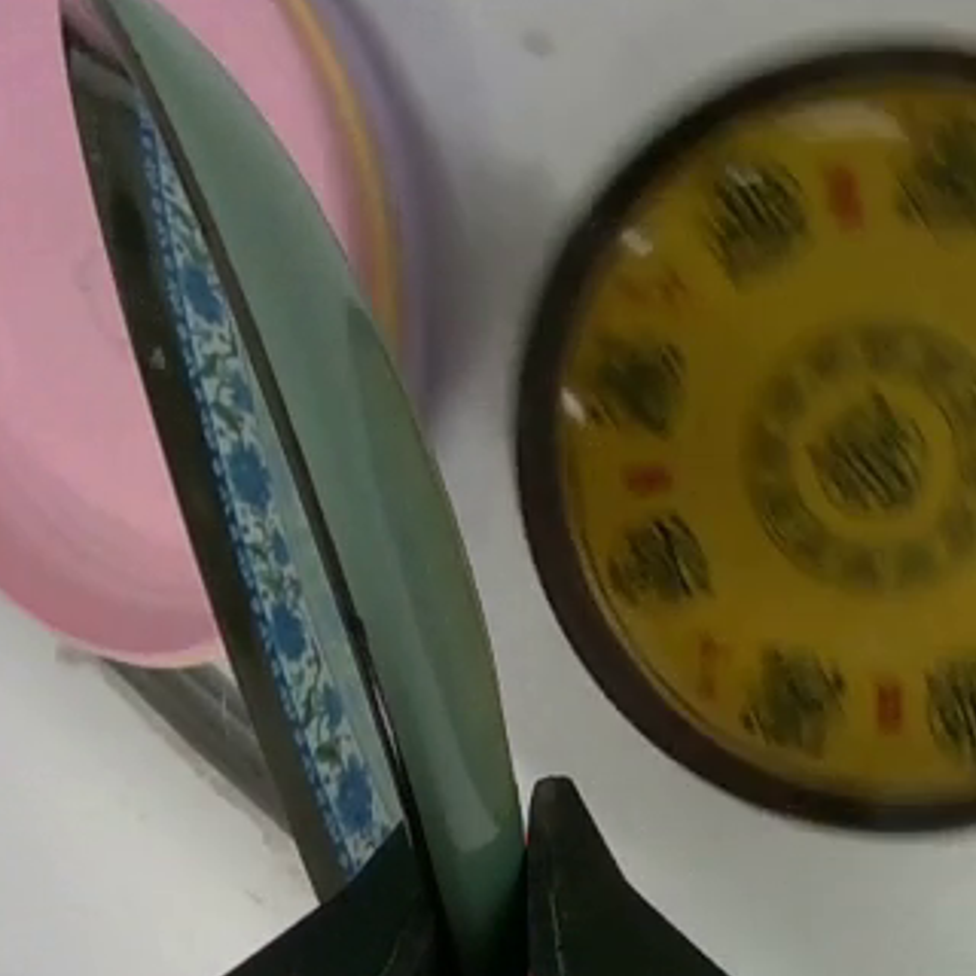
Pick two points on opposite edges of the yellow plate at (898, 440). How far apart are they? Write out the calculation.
True size ≈ 14.5 cm
Opposite edges: (901, 50), (901, 828)
Size in pixels = 828 - 50 = 778 px
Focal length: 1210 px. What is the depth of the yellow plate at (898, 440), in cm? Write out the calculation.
Distance from the camera = focal length × true size / size in pixels = 1210 × 14.5 / 778 = 22.6 cm
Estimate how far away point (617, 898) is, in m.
0.101
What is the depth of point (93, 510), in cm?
35.3
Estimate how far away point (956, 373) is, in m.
0.213
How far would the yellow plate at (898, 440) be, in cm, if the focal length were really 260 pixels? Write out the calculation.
Distance from the camera = focal length × true size / size in pixels = 260 × 14.5 / 778 = 4.8 cm
